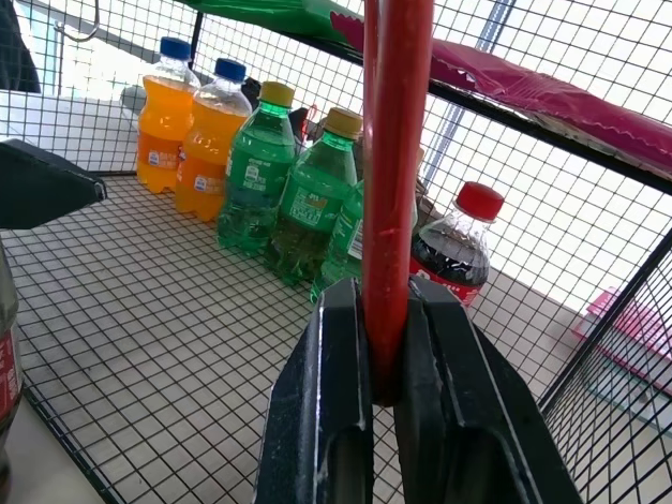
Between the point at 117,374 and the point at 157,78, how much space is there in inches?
11.99

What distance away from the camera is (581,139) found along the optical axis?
0.14m

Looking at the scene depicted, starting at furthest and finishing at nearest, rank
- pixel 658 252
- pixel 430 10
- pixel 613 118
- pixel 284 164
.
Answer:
pixel 284 164, pixel 658 252, pixel 613 118, pixel 430 10

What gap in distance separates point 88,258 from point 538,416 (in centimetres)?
36.7

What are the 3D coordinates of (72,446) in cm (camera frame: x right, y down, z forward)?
(-13.3, 9.9, 21.2)

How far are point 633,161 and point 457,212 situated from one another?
17.7 centimetres

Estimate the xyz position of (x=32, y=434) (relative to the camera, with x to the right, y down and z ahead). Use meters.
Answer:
(-0.158, 0.095, 0.217)

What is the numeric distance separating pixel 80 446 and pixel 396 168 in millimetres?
231

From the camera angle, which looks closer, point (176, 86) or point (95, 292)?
point (95, 292)

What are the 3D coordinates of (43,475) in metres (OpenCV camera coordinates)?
(-0.142, 0.109, 0.203)

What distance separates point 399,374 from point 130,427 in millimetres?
216

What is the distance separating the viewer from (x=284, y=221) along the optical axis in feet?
1.24

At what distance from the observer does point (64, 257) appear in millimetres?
335

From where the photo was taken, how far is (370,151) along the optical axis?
65 millimetres

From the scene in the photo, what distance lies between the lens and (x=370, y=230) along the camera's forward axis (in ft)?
0.22

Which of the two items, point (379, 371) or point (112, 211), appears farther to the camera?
point (112, 211)

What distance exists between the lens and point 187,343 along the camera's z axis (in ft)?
0.98

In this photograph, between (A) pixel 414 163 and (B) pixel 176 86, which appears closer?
(A) pixel 414 163

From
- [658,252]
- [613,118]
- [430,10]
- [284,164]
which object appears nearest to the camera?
[430,10]

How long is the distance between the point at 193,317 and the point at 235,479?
132 millimetres

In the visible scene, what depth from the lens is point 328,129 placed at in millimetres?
355

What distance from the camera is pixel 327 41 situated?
0.599 feet

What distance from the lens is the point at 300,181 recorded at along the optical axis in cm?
35.9
